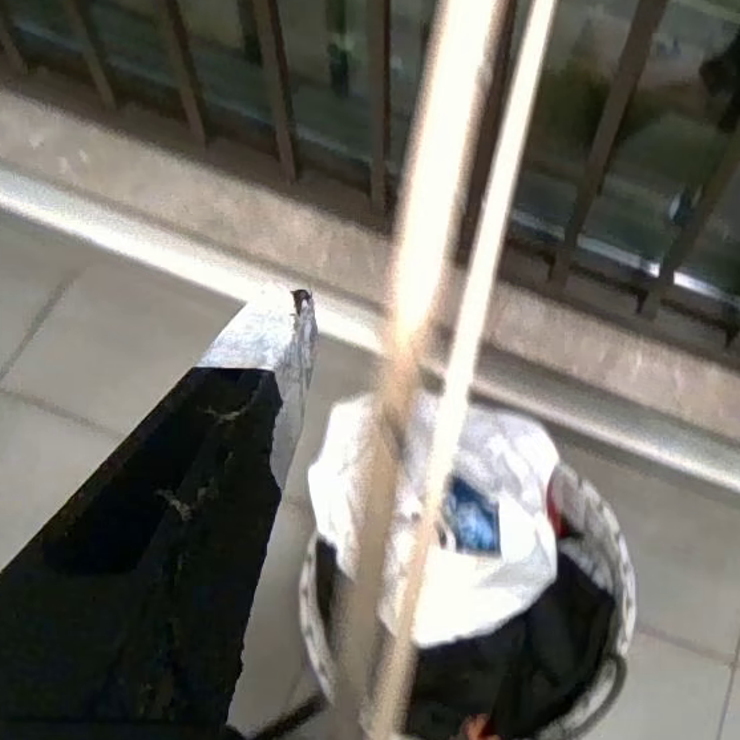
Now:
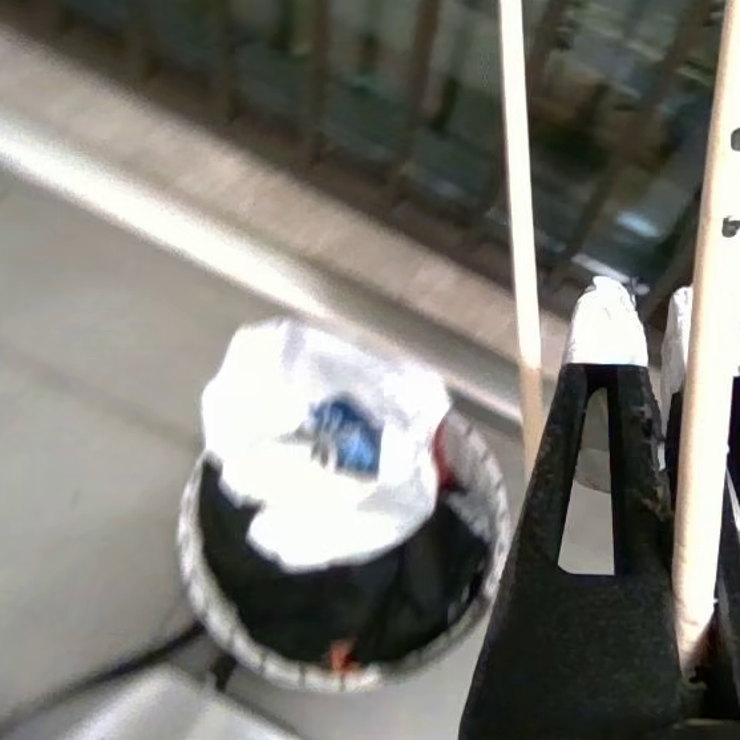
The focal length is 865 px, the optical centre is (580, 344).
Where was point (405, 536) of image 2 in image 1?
[530, 601]
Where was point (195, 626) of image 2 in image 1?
[324, 694]
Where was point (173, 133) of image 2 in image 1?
[239, 197]
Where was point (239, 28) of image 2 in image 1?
[294, 74]
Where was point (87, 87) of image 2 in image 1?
[147, 160]
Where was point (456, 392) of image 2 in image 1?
[557, 427]
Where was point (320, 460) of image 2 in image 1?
[439, 543]
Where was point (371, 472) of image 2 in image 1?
[493, 552]
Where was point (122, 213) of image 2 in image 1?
[197, 278]
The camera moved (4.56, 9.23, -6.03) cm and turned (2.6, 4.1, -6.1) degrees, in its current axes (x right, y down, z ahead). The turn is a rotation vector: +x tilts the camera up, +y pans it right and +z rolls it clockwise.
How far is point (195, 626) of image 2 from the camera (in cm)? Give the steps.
Same point in image 1: (324, 694)
Lens distortion: small
With the camera's turn undone = (324, 694) rotated by (-2.6, -4.1, 6.1) degrees = (209, 716)
Shift in y = 716 - 626 = 90 px
Pixels from centre = 716 - 344 = 372 px
Depth = (focal length * move down - pixels from centre * move ahead) / shift = (865 * 9.23 - 372 * (-6.03)) / 90 = (7983.95 - (-2243.16)) / 90 = 10227.11 / 90 = 113.6 cm
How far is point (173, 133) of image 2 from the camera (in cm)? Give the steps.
Same point in image 1: (239, 197)
Lens distortion: small
With the camera's turn undone = (239, 197) rotated by (-2.6, -4.1, 6.1) degrees = (185, 194)
Shift in y = 194 - 133 = 61 px
Pixels from centre = 194 - 344 = -150 px
Depth = (focal length * move down - pixels from centre * move ahead) / shift = (865 * 9.23 - (-150) * (-6.03)) / 61 = (7983.95 - 904.5) / 61 = 7079.45 / 61 = 116.1 cm
